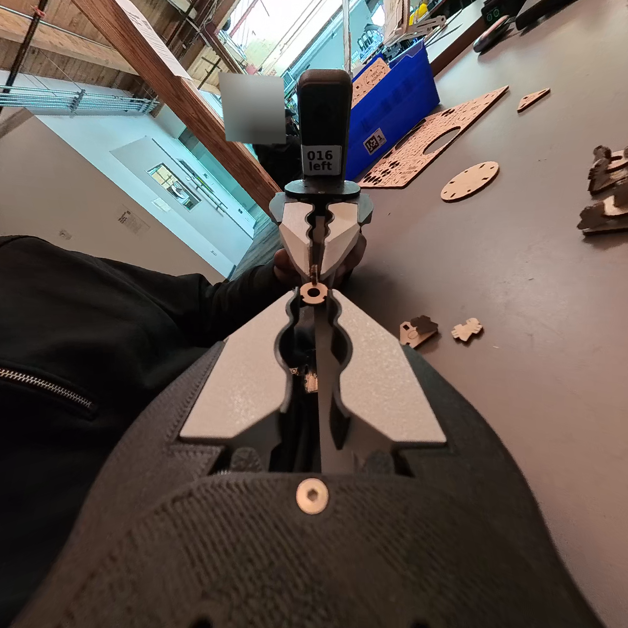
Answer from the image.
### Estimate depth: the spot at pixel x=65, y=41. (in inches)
126.5 inches

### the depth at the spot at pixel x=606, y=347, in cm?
11.6 centimeters

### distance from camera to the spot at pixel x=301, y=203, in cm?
23.1 centimeters

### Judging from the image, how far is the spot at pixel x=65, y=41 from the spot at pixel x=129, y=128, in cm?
118.2 centimeters

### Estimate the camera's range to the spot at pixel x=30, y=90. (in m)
2.913 meters

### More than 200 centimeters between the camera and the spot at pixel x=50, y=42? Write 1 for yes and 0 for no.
1

